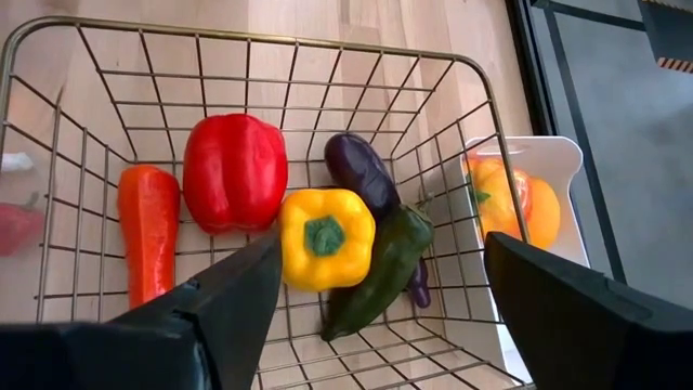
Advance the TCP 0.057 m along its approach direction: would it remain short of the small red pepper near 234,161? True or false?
true

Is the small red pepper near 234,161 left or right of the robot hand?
left

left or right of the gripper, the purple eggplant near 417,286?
right

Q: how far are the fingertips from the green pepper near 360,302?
16.8 cm

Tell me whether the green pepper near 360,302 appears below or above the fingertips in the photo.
below

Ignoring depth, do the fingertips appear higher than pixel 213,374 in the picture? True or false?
true

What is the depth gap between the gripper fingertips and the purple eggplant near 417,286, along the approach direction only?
15.7 cm

